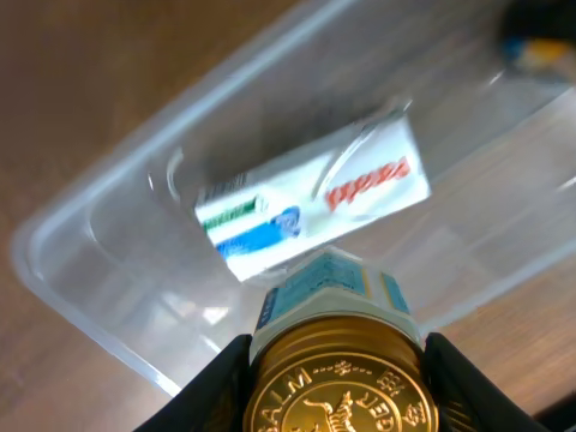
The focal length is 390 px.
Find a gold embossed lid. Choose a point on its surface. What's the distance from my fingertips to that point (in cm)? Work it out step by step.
Where the fingertips would meet: at (340, 354), depth ≈ 9.5 cm
Gold embossed lid: at (339, 371), depth ≈ 7.4 cm
Forward = object depth − fingertip depth = 7.4 − 9.5 = -2.1 cm
Right of the fingertips ≈ 0.0 cm
Down from the fingertips ≈ -0.4 cm
Total distance = √(forward² + right² + down²) = √((-2.1)² + 0.0² + (-0.4)²) = 2.1 cm
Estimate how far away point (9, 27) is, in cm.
19.1
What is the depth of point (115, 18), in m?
0.194
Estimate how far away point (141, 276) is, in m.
0.257
